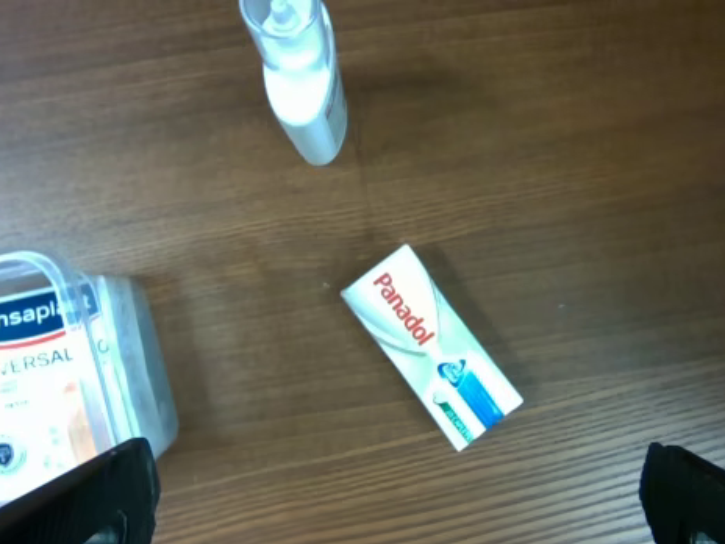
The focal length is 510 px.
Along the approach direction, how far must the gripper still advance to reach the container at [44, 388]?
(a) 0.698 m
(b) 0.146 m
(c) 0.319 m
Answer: b
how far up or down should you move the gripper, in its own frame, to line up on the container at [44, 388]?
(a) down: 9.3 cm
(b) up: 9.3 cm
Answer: a
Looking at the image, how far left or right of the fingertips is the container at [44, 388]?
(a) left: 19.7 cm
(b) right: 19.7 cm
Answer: a
